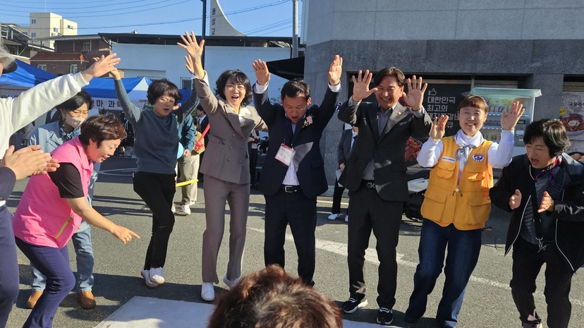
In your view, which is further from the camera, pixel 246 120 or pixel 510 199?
pixel 246 120

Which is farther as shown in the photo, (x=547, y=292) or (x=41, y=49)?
(x=41, y=49)

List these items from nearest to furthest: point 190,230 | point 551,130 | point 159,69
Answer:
point 551,130 → point 190,230 → point 159,69

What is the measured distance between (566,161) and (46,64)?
46.1m

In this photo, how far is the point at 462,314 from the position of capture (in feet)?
12.0

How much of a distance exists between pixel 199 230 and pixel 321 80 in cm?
511

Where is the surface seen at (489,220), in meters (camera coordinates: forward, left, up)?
(7.30, -3.50, -1.00)

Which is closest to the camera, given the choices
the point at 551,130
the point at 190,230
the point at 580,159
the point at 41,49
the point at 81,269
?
the point at 551,130

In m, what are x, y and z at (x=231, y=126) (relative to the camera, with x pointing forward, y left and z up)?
(3.63, 0.54, 0.34)

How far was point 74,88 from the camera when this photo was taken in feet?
8.23

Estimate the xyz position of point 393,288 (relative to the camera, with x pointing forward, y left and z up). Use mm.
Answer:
(3357, -822, -1008)

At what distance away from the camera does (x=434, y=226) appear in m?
3.25

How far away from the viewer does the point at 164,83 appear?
156 inches

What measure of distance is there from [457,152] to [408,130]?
16.3 inches

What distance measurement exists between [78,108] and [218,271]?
221cm

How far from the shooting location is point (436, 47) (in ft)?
29.1

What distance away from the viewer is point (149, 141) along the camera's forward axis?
3.90 m

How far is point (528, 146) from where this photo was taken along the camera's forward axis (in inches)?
112

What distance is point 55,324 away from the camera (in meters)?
3.13

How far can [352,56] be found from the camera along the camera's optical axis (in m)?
9.26

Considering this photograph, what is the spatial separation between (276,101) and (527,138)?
67.2 feet

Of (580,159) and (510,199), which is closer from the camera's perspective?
(510,199)

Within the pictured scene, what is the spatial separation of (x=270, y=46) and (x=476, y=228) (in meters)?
25.2
